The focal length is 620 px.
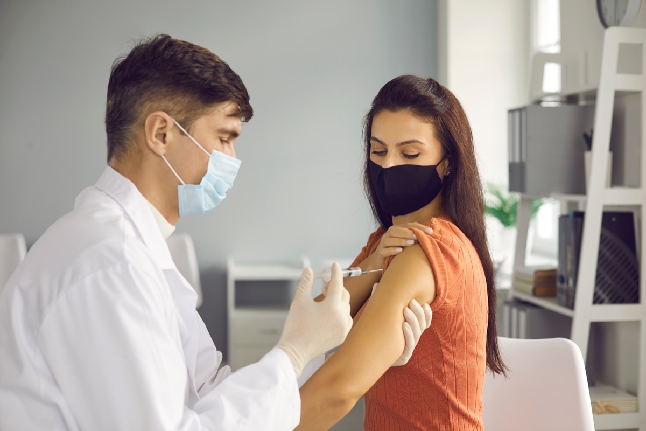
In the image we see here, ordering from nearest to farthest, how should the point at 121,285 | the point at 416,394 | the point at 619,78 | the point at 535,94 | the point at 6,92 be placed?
1. the point at 121,285
2. the point at 416,394
3. the point at 619,78
4. the point at 535,94
5. the point at 6,92

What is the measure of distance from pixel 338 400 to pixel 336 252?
3.18 m

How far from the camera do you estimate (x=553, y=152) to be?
254cm

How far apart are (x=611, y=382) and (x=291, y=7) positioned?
3.02 meters

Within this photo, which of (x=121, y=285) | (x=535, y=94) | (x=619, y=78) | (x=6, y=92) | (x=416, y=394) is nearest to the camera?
(x=121, y=285)

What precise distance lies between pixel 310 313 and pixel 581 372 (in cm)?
79

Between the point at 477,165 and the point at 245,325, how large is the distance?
2613 millimetres

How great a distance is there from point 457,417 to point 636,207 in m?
1.56

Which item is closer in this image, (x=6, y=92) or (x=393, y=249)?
(x=393, y=249)

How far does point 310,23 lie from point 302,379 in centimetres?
318

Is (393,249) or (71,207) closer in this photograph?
(393,249)

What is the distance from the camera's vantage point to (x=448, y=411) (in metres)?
1.20

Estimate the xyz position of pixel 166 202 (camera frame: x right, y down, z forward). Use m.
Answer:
(-0.27, -0.02, 1.08)

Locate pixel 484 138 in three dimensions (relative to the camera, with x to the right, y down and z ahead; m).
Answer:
(1.07, -0.51, 4.07)

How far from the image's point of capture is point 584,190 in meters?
2.59

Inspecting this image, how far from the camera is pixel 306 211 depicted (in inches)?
168

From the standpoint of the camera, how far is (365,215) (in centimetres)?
428

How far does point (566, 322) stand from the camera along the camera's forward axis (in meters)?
2.72

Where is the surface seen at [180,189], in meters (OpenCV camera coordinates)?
(-0.25, -0.05, 1.06)

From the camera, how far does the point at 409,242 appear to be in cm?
124

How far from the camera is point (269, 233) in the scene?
4230mm

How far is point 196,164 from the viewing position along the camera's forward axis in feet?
3.49
